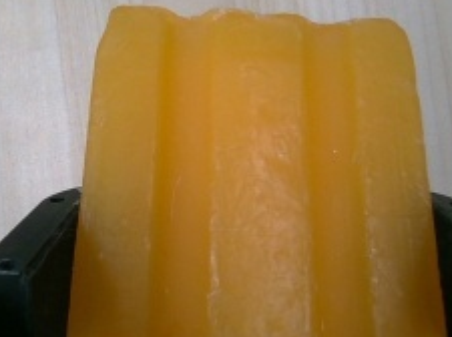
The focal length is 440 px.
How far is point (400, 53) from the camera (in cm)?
8.5
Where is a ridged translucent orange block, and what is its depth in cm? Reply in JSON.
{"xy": [258, 309], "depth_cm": 7.4}
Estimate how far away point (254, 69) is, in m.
0.083
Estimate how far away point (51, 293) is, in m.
0.072
